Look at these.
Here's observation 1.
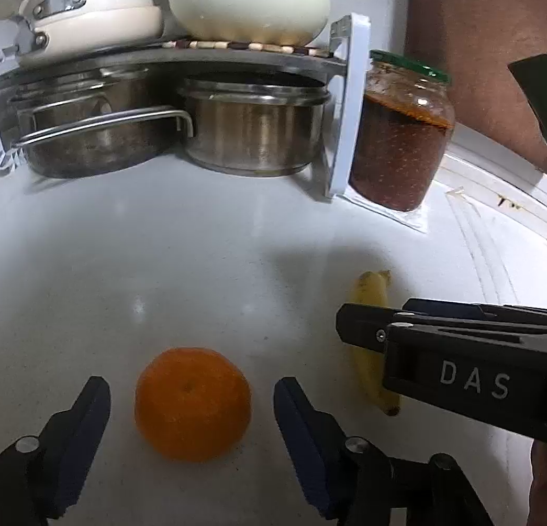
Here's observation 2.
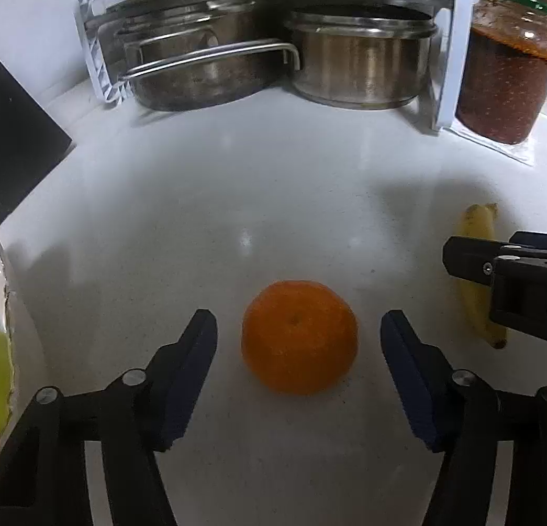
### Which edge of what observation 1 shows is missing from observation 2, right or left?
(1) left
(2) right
(2) right

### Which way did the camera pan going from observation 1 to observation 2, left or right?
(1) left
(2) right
(1) left

